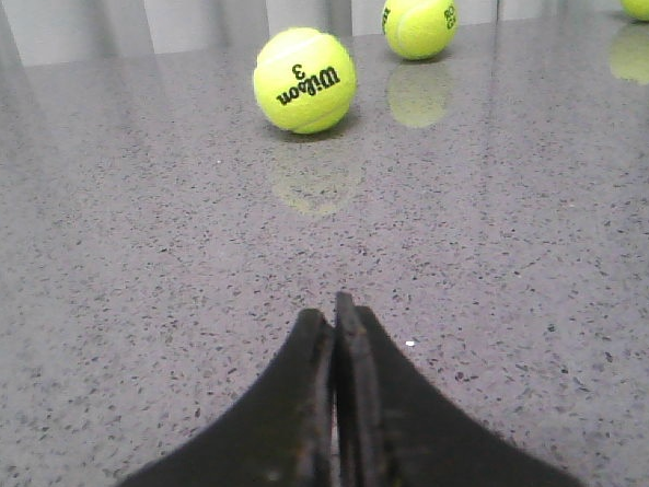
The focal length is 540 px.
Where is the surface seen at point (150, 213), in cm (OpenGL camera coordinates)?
(-9.4, 1.6, -29.3)

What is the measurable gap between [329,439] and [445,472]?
3.6 cm

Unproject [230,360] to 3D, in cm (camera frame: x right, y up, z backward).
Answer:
(-3.3, -4.2, -19.4)

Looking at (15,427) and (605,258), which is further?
(605,258)

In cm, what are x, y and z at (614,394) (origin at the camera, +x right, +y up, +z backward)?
(8.8, -4.6, -16.5)

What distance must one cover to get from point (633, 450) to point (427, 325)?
7.2 centimetres

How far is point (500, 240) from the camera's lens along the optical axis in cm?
23.8

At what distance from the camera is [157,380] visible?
0.19 metres

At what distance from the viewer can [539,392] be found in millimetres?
169

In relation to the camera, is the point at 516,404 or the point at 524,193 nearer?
the point at 516,404

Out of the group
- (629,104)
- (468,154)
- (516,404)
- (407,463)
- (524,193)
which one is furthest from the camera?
(629,104)

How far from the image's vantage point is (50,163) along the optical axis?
1.206 ft

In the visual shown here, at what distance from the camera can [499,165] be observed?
0.980 ft

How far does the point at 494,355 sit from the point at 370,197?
0.12m

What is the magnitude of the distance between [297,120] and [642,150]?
0.20 meters

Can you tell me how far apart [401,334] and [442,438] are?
12.6 centimetres

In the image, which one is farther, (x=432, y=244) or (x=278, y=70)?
(x=278, y=70)

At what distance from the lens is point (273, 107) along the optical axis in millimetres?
340

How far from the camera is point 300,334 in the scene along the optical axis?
0.11m

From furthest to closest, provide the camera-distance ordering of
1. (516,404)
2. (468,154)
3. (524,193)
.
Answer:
1. (468,154)
2. (524,193)
3. (516,404)

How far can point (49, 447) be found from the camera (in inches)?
6.76

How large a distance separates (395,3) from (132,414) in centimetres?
40.7

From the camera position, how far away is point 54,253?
10.59 inches
